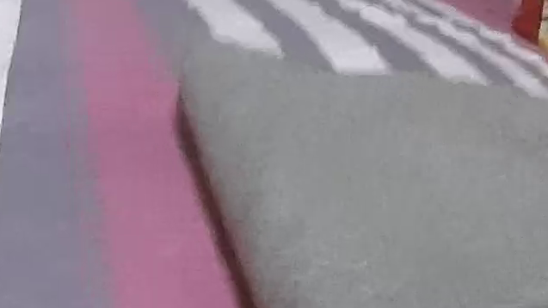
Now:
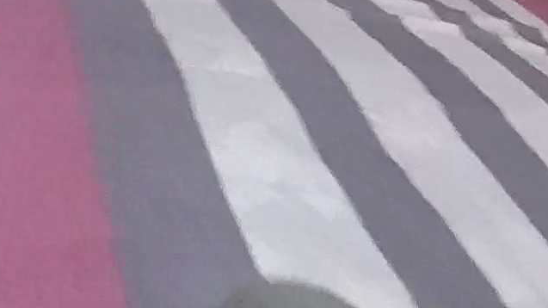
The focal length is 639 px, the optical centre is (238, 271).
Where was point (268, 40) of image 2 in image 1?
[272, 23]
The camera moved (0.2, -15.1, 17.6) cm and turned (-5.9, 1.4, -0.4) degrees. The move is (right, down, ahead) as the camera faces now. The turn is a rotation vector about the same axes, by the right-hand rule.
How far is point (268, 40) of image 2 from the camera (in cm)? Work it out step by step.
In image 1: (272, 23)
Lens distortion: too large to triangulate
Depth ≈ 35.9 cm
